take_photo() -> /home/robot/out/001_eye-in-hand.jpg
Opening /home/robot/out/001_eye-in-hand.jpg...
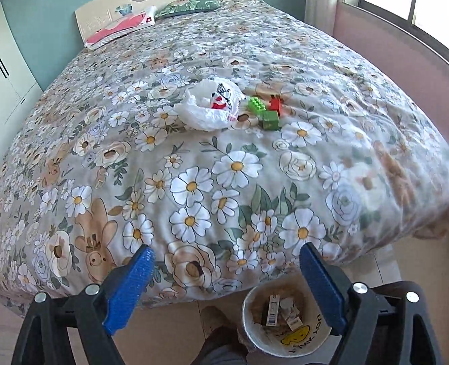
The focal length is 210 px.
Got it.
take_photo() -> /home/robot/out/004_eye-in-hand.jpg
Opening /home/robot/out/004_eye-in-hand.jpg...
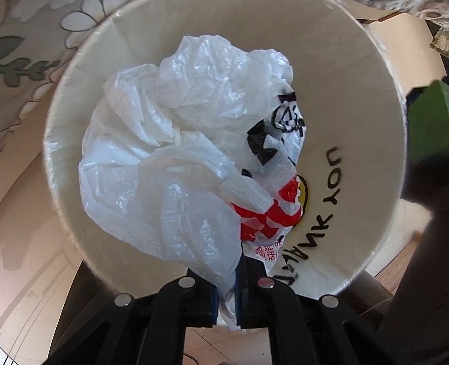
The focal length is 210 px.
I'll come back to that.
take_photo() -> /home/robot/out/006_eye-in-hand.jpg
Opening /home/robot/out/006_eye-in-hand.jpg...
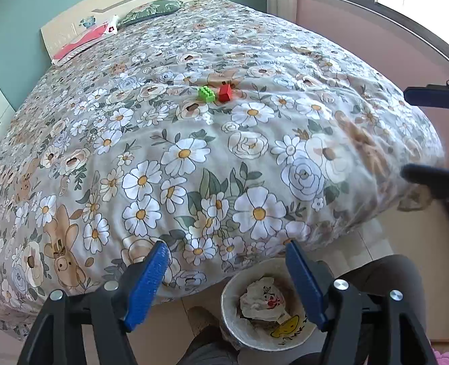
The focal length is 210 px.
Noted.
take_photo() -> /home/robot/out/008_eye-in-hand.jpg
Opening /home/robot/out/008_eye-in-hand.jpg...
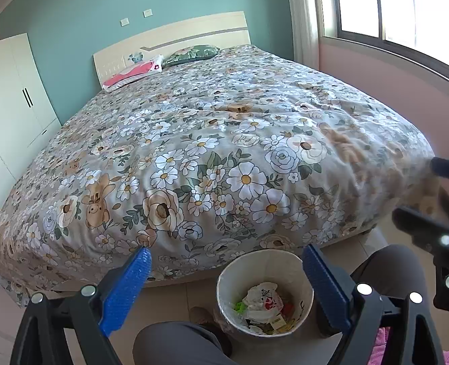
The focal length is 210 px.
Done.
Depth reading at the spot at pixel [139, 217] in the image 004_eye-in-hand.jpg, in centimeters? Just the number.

6.7

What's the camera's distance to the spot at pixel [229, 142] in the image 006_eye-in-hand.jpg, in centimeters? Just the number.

33.6

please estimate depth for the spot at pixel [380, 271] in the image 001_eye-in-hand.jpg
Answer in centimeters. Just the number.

66.0

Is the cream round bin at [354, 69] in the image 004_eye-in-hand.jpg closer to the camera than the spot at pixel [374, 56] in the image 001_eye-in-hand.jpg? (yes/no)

yes

